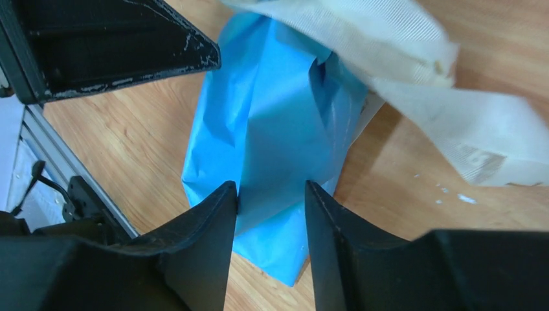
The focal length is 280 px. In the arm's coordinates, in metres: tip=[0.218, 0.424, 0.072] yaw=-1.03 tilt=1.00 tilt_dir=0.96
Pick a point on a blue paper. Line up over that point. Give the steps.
Blue paper: at (283, 96)
Spot straight below the gripper: (260, 187)
Offset right in the image ≈ 0.030 m
Offset up in the image ≈ 0.040 m
Image right, in the arm's axes = (cos(yaw), sin(yaw)) = (cos(-1.03), sin(-1.03)) = (0.515, -0.857)
Image up, in the arm's axes = (-sin(yaw), cos(yaw)) = (0.857, 0.515)
Move = offset right · image right + offset up · image up = 0.030 · (0.515, -0.857) + 0.040 · (0.857, 0.515) = (0.050, -0.005) m
Target = tip + move = (0.218, 0.424) + (0.050, -0.005) = (0.268, 0.419) m
Length of the move = √(0.050² + (-0.005)²) = 0.050 m
Lined up to begin with (within 0.02 m)? 0.050 ≥ 0.02, so no
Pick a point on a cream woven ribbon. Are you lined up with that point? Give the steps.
Cream woven ribbon: at (485, 129)
Spot straight below the gripper: (260, 187)
Offset right in the image ≈ 0.099 m
Offset up in the image ≈ 0.028 m
Image right, in the arm's axes = (cos(yaw), sin(yaw)) = (cos(-1.03), sin(-1.03)) = (0.515, -0.857)
Image up, in the arm's axes = (-sin(yaw), cos(yaw)) = (0.857, 0.515)
Move = offset right · image right + offset up · image up = 0.099 · (0.515, -0.857) + 0.028 · (0.857, 0.515) = (0.075, -0.070) m
Target = tip + move = (0.218, 0.424) + (0.075, -0.070) = (0.293, 0.354) m
Length of the move = √(0.075² + (-0.070)²) = 0.103 m
Lined up (within 0.02 m)? 0.103 ≥ 0.02, so no
